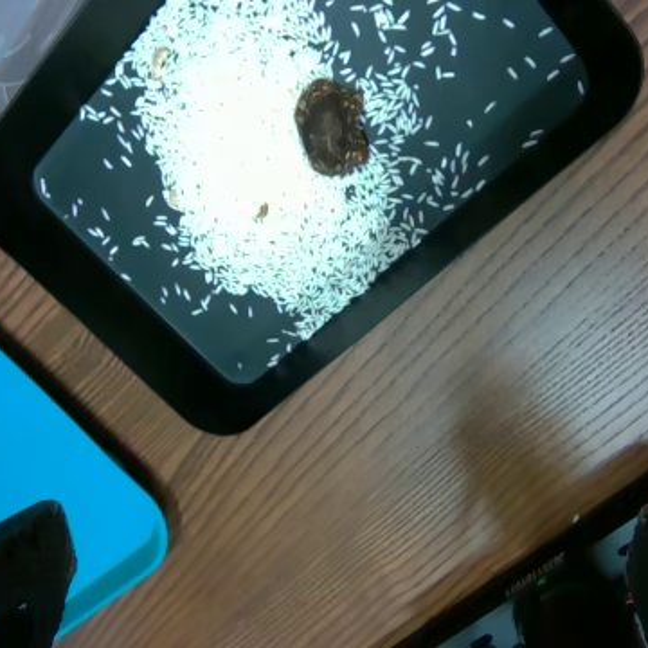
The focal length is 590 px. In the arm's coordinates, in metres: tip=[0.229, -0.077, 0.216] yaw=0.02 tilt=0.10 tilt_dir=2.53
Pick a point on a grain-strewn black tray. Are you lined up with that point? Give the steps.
Grain-strewn black tray: at (198, 353)
Going straight down, the gripper lands at: (384, 233)
Error right in the image ≈ -0.106 m
Error up in the image ≈ -0.074 m
Image right, in the arm's axes = (cos(yaw), sin(yaw)) = (cos(0.02), sin(0.02)) = (1.000, 0.020)
Image up, in the arm's axes = (-sin(yaw), cos(yaw)) = (-0.020, 1.000)
Move = error right × image right + error up × image up = -0.106 × (1.000, 0.020) + (-0.074) × (-0.020, 1.000) = (-0.105, -0.076) m
New position = tip + move = (0.229, -0.077) + (-0.105, -0.076) = (0.124, -0.153) m
Length of the move = √((-0.105)² + (-0.076)²) = 0.130 m
Lined up (within 0.02 m)? 0.130 ≥ 0.02, so no
